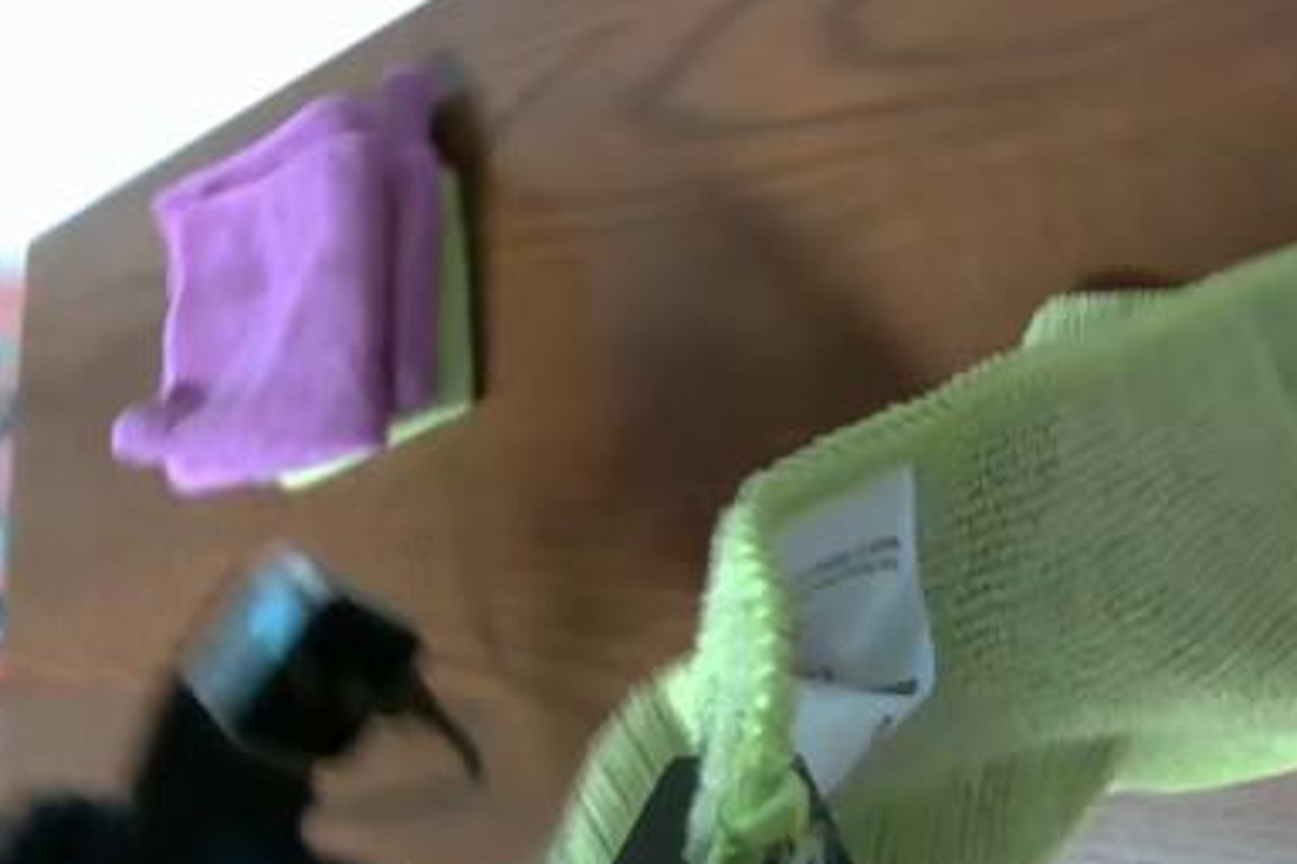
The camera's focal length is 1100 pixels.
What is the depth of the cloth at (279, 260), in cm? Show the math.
True size: about 16.2 cm
Edges: (271, 479), (285, 123)
Size in the image = sqrt((285 - 271)^2 + (479 - 123)^2) = 356 px
Depth = focal length * true size / size in the image = 1100 * 16.2 / 356 = 50.1 cm
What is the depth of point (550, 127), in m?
0.483
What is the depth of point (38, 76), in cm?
70.1
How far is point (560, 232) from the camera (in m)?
0.471
